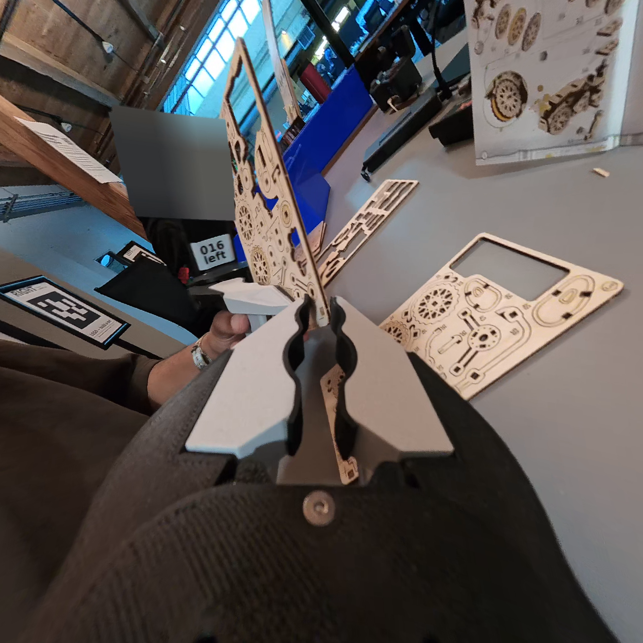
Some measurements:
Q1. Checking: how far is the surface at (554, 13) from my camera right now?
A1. ~14 cm

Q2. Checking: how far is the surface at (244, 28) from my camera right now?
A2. ~492 cm

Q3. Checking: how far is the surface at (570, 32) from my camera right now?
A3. ~14 cm

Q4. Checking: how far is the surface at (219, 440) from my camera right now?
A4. ~7 cm

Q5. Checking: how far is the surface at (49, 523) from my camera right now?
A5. ~21 cm

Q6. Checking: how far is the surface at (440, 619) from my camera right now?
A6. ~4 cm

